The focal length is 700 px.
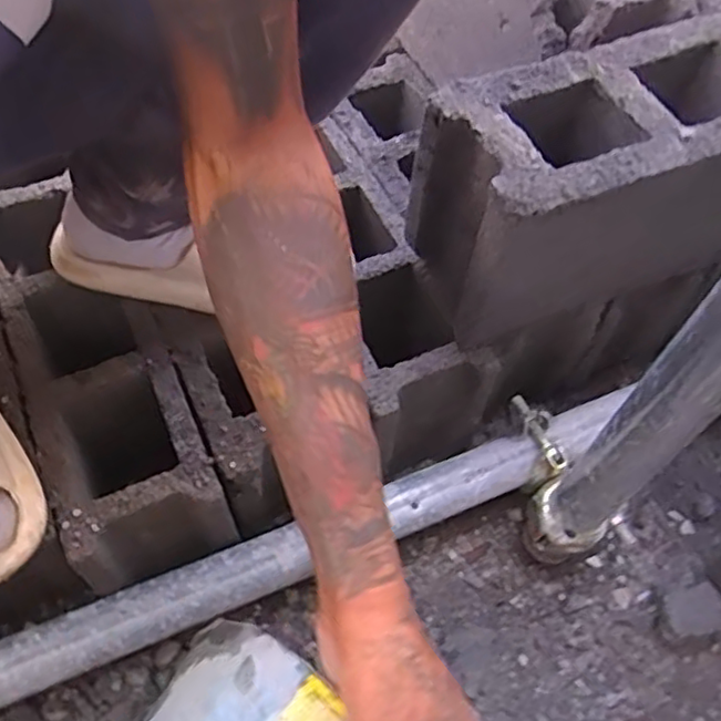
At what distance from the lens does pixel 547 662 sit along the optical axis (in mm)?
671

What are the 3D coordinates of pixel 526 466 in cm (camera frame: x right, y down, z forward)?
(14.9, 9.4, 65.6)

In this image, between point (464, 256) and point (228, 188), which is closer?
point (228, 188)

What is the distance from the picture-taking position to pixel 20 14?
285 mm

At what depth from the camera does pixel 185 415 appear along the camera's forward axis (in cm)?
57.6

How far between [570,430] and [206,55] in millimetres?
503

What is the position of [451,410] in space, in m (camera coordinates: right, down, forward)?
(0.080, 0.043, 0.648)

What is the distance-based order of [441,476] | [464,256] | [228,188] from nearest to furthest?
[228,188] < [464,256] < [441,476]

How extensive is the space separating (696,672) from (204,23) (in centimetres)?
68.5

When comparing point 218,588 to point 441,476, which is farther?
point 441,476

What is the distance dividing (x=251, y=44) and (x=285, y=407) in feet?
0.573

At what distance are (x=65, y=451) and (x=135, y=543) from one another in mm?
93

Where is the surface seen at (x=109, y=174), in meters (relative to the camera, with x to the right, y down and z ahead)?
(-0.182, -0.135, 0.488)

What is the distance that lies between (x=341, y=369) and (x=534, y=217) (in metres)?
0.175

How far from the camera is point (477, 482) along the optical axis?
25.80 inches

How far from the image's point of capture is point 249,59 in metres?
0.296

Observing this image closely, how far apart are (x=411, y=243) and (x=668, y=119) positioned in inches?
9.19

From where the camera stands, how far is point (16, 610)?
0.645 metres

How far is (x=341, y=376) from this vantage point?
0.360 m

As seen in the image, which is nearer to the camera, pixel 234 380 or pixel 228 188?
pixel 228 188

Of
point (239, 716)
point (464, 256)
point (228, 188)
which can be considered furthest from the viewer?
point (464, 256)

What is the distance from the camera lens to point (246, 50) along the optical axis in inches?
11.51

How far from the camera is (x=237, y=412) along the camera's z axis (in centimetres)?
58.0
